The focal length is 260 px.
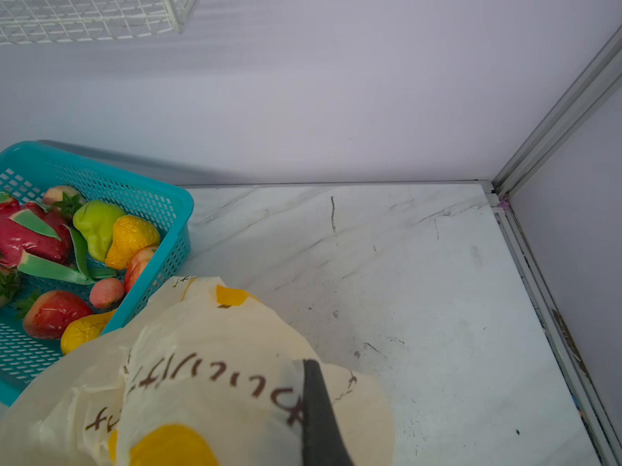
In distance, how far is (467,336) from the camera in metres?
0.37

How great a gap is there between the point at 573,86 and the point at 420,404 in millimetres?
439

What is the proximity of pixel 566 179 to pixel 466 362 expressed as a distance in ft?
0.97

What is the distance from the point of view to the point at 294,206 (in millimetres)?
469

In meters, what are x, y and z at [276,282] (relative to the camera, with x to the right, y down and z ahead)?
(-0.054, 0.070, 0.403)

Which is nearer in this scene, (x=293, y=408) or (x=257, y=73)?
(x=293, y=408)

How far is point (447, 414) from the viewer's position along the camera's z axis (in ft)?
1.08

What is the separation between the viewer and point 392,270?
1.361 ft

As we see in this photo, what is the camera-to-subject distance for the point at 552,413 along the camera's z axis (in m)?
0.33

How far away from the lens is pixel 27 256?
1.112ft

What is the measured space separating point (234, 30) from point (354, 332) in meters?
0.39

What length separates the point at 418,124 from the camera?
16.18 inches

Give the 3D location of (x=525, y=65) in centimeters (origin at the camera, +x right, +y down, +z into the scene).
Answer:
(27.3, -20.1, 34.2)

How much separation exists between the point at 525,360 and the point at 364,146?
35.8cm

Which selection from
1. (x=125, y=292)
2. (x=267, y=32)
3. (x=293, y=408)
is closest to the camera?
(x=293, y=408)

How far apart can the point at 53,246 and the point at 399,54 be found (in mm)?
535

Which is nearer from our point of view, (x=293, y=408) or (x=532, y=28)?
(x=293, y=408)

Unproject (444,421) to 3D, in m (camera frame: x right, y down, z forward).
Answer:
(0.158, 0.210, 0.326)

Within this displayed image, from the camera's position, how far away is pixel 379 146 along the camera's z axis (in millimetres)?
444

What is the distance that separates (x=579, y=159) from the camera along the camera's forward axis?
38.4 cm

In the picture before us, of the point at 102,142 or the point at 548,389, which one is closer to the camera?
the point at 548,389

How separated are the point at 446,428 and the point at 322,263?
24.1cm

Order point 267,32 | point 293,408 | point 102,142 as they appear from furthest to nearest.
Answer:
point 102,142
point 267,32
point 293,408
